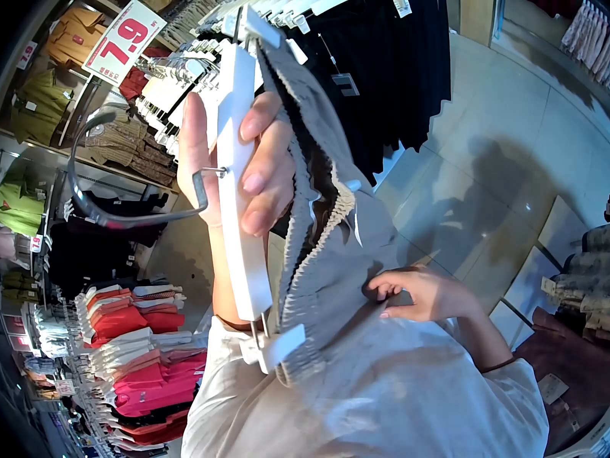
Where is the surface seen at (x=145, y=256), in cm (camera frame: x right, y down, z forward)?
(-192.8, 31.4, 235.1)

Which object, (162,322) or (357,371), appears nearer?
(357,371)

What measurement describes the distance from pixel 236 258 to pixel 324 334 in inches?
5.90

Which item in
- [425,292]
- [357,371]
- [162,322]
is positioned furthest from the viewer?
[162,322]

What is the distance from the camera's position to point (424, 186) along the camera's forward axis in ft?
4.206

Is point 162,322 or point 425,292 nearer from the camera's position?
point 425,292

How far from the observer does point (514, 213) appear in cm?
99.8

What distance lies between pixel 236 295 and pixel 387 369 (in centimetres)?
21.0

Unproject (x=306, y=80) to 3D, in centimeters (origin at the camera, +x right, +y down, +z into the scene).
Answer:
(-0.1, -15.0, 20.6)

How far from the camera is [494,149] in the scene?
1.103 metres

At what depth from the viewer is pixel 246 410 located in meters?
0.190

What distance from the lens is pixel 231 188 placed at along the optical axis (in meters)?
0.142

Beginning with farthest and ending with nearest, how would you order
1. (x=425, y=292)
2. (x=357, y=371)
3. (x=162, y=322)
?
(x=162, y=322)
(x=425, y=292)
(x=357, y=371)

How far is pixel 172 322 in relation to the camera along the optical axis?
1245mm

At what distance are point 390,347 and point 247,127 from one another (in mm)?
317

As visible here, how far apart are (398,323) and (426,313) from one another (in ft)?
0.208

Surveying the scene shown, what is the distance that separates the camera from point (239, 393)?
21.4 centimetres

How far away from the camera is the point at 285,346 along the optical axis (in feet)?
0.611

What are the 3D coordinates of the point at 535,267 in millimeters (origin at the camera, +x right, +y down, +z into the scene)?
(1357, 222, 876)

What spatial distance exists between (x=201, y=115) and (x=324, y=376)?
0.275m

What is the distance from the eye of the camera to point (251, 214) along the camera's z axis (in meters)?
0.143

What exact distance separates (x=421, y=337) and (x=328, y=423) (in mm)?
205

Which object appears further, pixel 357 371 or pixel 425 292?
pixel 425 292
